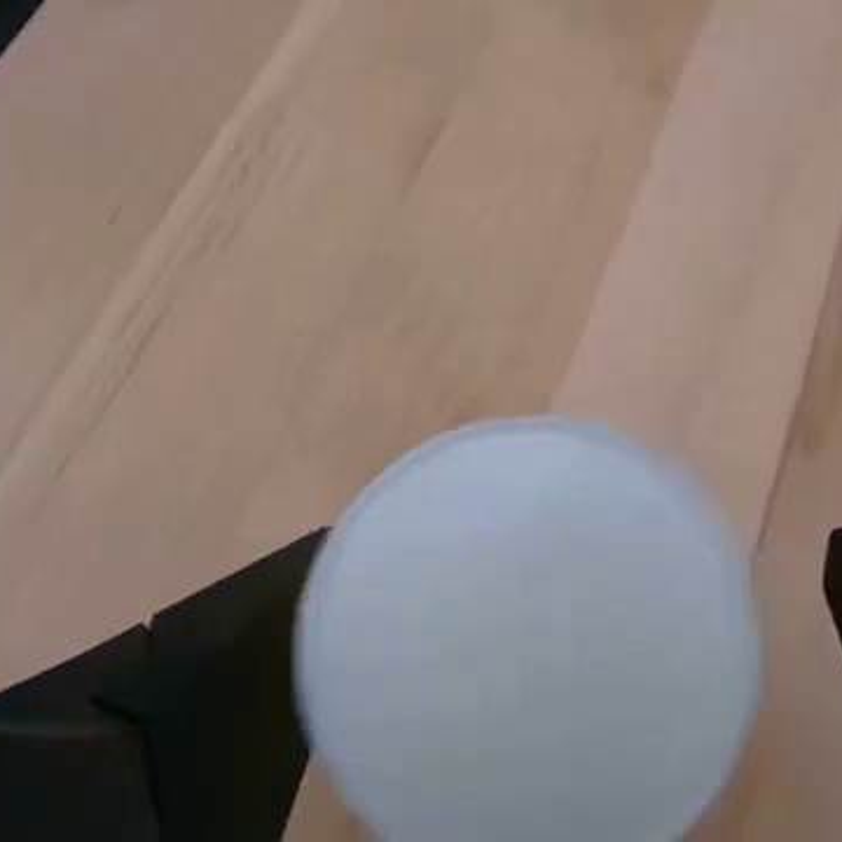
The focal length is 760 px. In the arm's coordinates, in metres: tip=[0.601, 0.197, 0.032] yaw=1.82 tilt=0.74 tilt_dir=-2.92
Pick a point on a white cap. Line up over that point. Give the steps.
White cap: pixel (529, 630)
Spot straight below the gripper: (601, 552)
Error right in the image ≈ -0.011 m
Error up in the image ≈ -0.015 m
Image right, in the arm's axes = (cos(yaw), sin(yaw)) = (cos(1.82), sin(1.82)) = (-0.247, 0.969)
Image up, in the arm's axes = (-sin(yaw), cos(yaw)) = (-0.969, -0.247)
Move = error right × image right + error up × image up = -0.011 × (-0.247, 0.969) + (-0.015) × (-0.969, -0.247) = (0.017, -0.007) m
Goal = tip + move = (0.601, 0.197) + (0.017, -0.007) = (0.618, 0.190) m
Distance to move = √(0.017² + (-0.007)²) = 0.018 m
Lined up before moving (within 0.02 m)? 0.018 < 0.02, so yes
